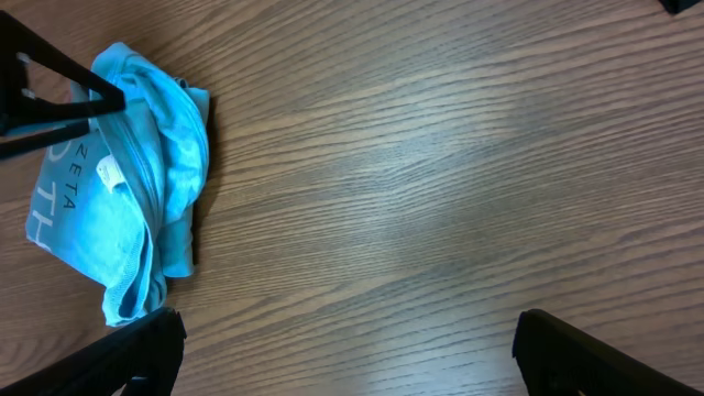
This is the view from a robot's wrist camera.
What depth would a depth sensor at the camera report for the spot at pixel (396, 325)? The spot at pixel (396, 325) sits about 0.313 m away.
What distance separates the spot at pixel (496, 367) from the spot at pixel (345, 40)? That's roughly 0.310 m.
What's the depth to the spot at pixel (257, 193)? Roughly 0.340 m.
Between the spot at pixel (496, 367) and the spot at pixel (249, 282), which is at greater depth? The spot at pixel (249, 282) is more distant.
